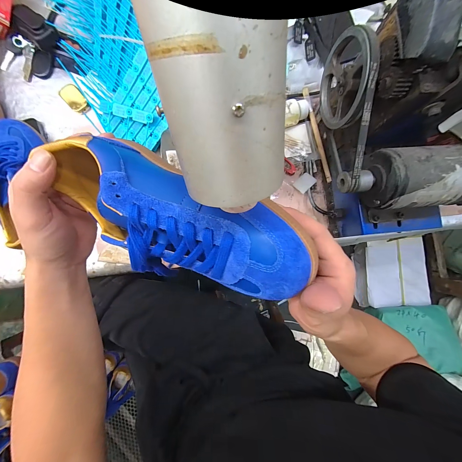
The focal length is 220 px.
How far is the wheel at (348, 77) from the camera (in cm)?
31.6
